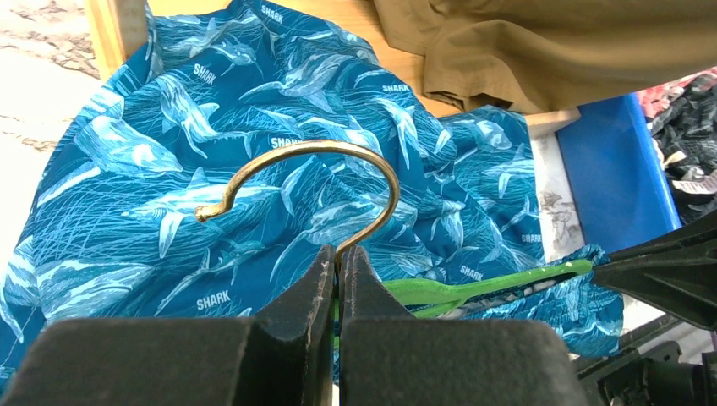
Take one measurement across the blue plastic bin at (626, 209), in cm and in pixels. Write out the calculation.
True size: about 12.1 cm
Opposite edges: (570, 188), (657, 159)
Size in pixels = sqrt((657 - 570)^2 + (188 - 159)^2) = 92 px
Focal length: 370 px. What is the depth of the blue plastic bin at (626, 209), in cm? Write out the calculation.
Distance = focal length * true size / size in pixels = 370 * 12.1 / 92 = 48.7 cm
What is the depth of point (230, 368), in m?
0.031
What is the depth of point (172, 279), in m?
0.239
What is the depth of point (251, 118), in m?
0.291
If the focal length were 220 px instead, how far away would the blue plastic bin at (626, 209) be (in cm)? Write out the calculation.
Distance = focal length * true size / size in pixels = 220 * 12.1 / 92 = 28.9 cm
